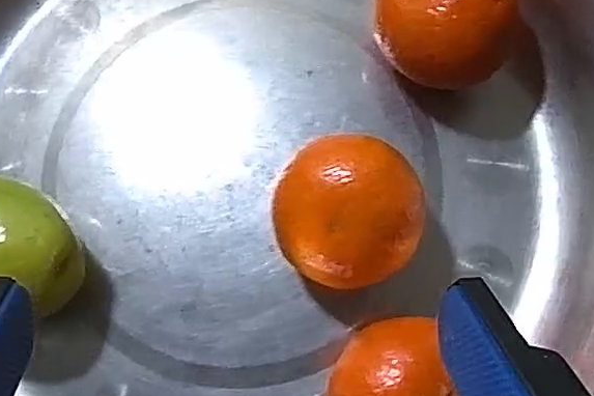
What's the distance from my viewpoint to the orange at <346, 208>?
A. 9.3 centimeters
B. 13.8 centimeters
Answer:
B
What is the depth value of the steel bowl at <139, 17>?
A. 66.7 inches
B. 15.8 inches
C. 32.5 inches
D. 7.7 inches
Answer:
D
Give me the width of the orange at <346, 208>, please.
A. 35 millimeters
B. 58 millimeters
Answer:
A
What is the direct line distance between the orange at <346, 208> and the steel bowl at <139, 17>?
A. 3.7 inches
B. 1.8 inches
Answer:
A
